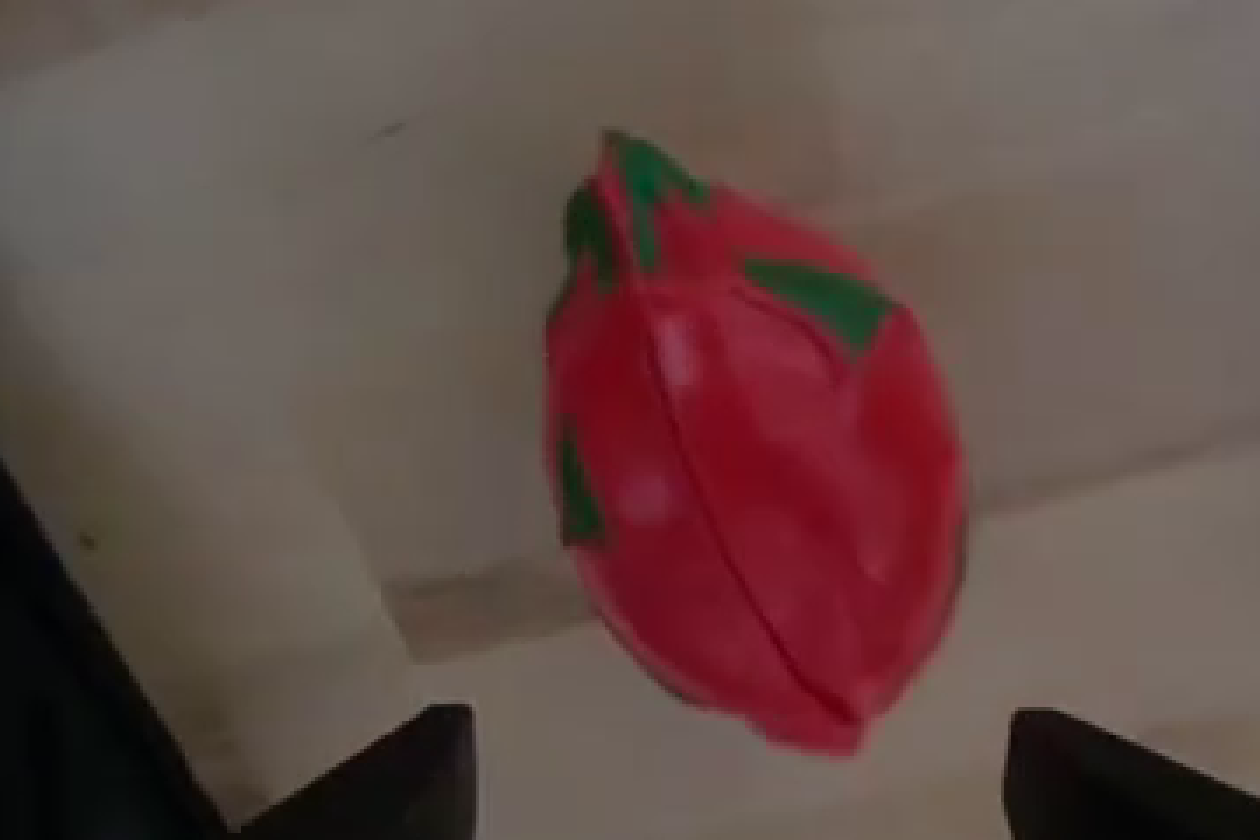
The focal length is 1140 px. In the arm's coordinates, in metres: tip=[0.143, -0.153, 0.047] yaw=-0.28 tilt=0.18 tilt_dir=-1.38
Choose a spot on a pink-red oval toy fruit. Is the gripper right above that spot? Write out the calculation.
Pink-red oval toy fruit: at (754, 446)
Where the gripper would land: (727, 699)
Gap right in the image ≈ 0.002 m
Gap up in the image ≈ 0.029 m
Image right, in the arm's axes = (cos(yaw), sin(yaw)) = (cos(-0.28), sin(-0.28)) = (0.961, -0.276)
Image up, in the arm's axes = (-sin(yaw), cos(yaw)) = (0.276, 0.961)
Move = gap right × image right + gap up × image up = 0.002 × (0.961, -0.276) + 0.029 × (0.276, 0.961) = (0.010, 0.027) m
Goal = tip + move = (0.143, -0.153) + (0.010, 0.027) = (0.153, -0.126) m
Distance to move = √(0.010² + 0.027²) = 0.029 m
Lined up (within 0.02 m)? 0.029 ≥ 0.02, so no
